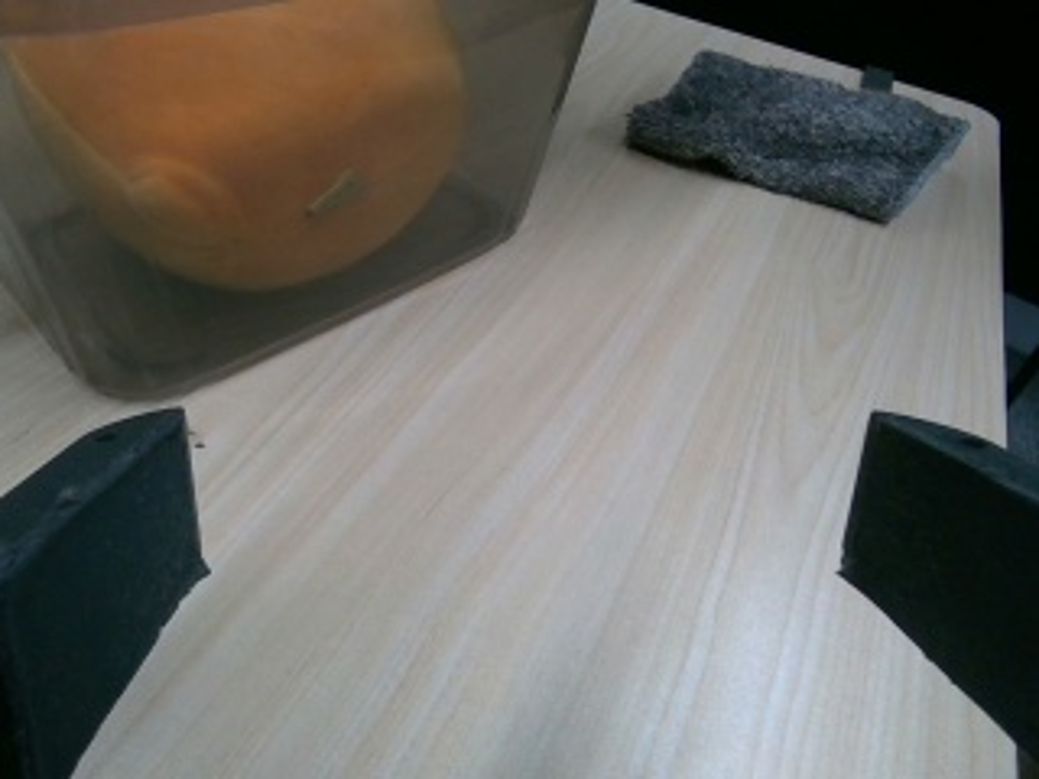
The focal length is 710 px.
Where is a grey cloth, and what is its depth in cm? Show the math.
Pixel: (797, 131)
Opposite edges: (667, 94), (933, 171)
Size in pixels = √((933 - 667)² + (171 - 94)²) = 277 px
Real size ≈ 15.0 cm
Distance from the camera = focal length × real size / size in pixels = 710 × 15.0 / 277 = 38.4 cm
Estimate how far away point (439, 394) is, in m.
0.24
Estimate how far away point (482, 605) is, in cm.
19.3
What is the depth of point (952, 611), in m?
0.07
